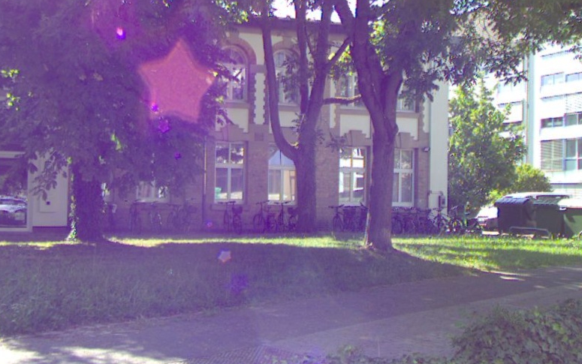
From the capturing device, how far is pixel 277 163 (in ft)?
92.8

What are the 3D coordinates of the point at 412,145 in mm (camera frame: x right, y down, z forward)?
(4638, -1396, 30203)

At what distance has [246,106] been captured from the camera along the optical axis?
90.4ft

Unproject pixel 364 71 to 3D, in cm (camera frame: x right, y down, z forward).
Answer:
(122, -182, 1307)

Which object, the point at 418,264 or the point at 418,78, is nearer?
the point at 418,78

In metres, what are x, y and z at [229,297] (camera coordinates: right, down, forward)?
(-0.77, 1.36, 9.07)

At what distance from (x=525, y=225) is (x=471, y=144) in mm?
20823

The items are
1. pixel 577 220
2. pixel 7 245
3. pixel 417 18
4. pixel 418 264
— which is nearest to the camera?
pixel 417 18

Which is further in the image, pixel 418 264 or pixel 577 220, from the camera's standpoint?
pixel 577 220

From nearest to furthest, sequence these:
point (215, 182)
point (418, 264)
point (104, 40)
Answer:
point (104, 40)
point (418, 264)
point (215, 182)

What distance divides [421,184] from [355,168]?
110 inches

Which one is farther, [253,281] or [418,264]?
[418,264]

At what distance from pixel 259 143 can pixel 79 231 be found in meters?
10.9

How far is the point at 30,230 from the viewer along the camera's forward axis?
74.5ft

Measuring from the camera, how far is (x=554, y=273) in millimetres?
12973

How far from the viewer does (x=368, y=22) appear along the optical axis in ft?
39.7

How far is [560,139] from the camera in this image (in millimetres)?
56739

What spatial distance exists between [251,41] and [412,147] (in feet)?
25.2

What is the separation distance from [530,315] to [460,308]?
73cm

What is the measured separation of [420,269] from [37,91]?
689cm

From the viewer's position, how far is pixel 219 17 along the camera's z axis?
268 inches

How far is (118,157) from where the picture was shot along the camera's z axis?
12607 millimetres

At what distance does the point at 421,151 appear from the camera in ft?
99.5
